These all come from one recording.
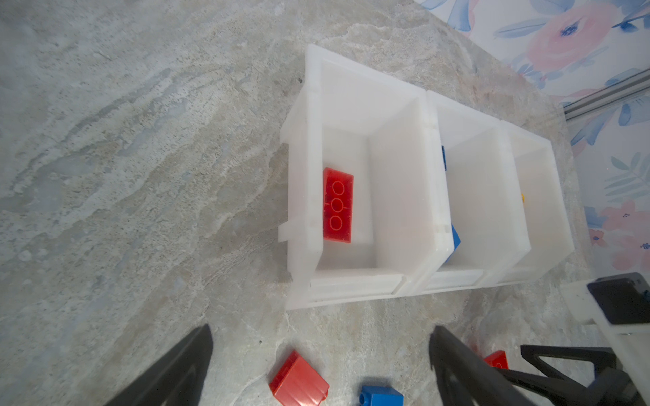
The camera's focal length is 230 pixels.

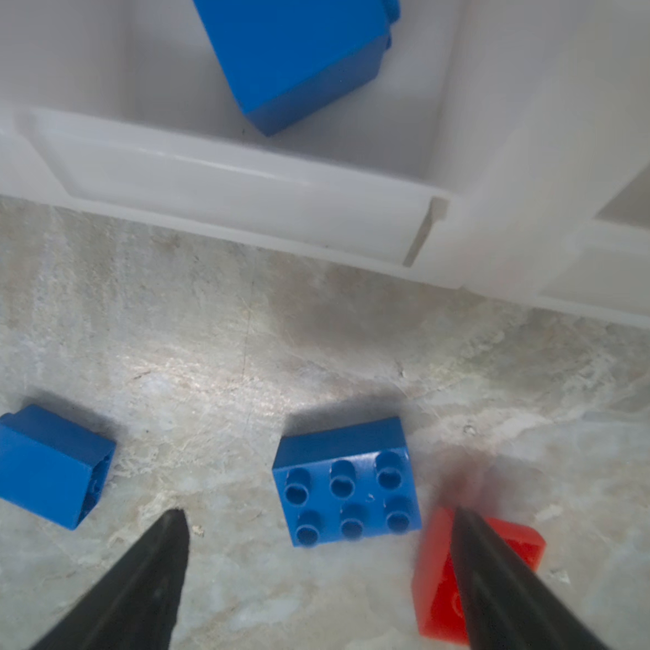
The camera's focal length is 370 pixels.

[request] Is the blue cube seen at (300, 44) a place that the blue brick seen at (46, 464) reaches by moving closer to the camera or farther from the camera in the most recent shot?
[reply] Closer
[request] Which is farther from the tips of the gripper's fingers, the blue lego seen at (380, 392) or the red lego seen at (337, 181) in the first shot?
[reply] The blue lego
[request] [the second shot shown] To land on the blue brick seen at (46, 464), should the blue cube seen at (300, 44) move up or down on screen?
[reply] Down
